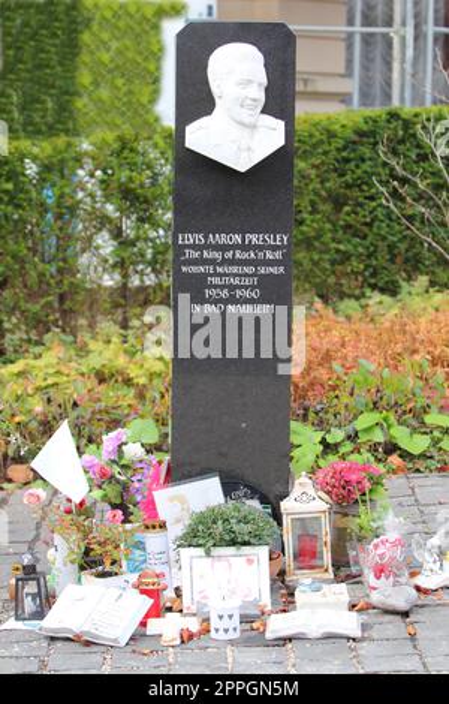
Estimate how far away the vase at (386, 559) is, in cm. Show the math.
Edge pixels: (382, 534), (391, 585)
Actual size ≈ 20.2 cm
Size in pixels = √((391 - 382)² + (585 - 534)²) = 52 px
Focal length ≈ 1260 px
Depth = focal length × actual size / size in pixels = 1260 × 20.2 / 52 = 489.5 cm
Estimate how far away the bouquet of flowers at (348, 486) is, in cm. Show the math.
Edge pixels: (314, 480), (381, 480)
Actual size ≈ 28.1 cm
Size in pixels = 381 - 314 = 67 px
Depth = focal length × actual size / size in pixels = 1260 × 28.1 / 67 = 528.4 cm
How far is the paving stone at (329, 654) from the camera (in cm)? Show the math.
Edge pixels: (294, 658), (353, 656)
Actual size ≈ 20.5 cm
Size in pixels = √((353 - 294)² + (658 - 656)²) = 59 px
Depth = focal length × actual size / size in pixels = 1260 × 20.5 / 59 = 437.8 cm
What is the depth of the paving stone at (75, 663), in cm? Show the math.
Edge pixels: (48, 662), (102, 662)
Actual size ≈ 18.7 cm
Size in pixels = 102 - 48 = 54 px
Depth = focal length × actual size / size in pixels = 1260 × 18.7 / 54 = 436.3 cm
